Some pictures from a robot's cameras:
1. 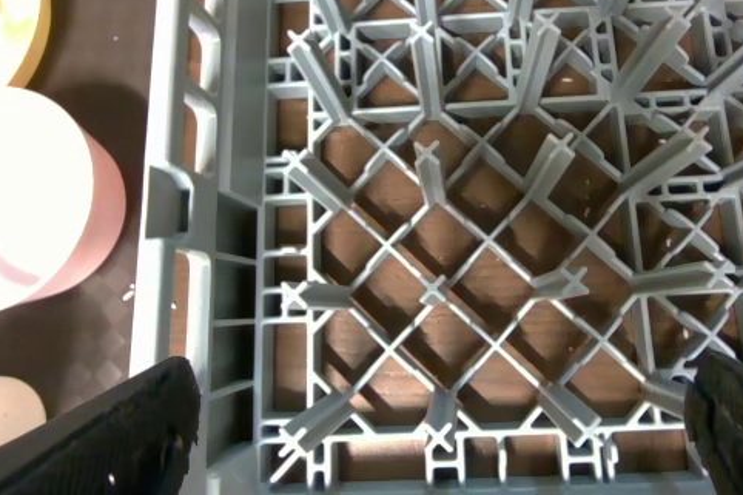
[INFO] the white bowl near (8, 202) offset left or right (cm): 25 to the left
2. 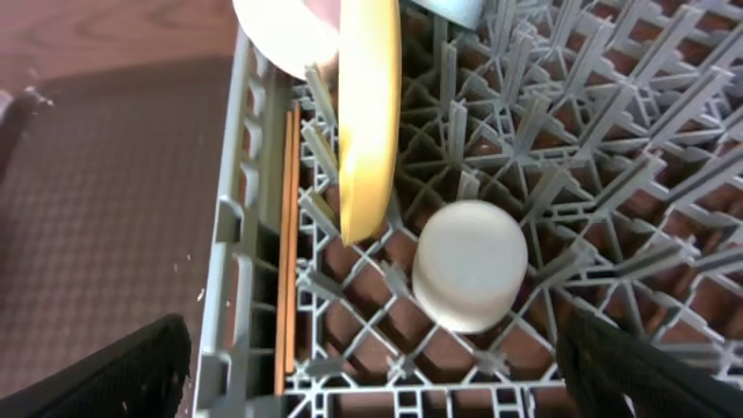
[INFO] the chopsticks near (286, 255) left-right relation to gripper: left
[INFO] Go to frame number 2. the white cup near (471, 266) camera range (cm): 20
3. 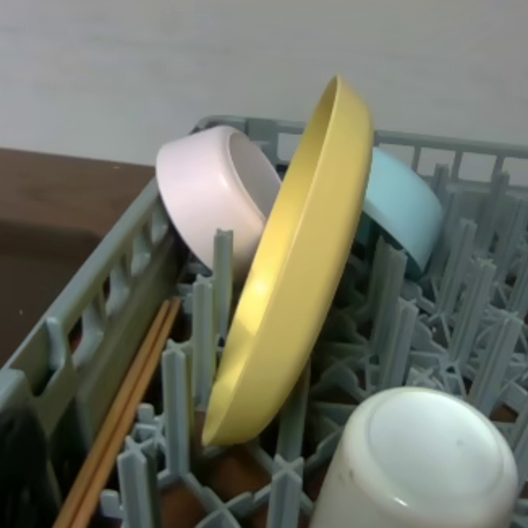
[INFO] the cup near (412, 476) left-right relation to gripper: right
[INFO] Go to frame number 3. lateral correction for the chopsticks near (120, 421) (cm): 9 to the left
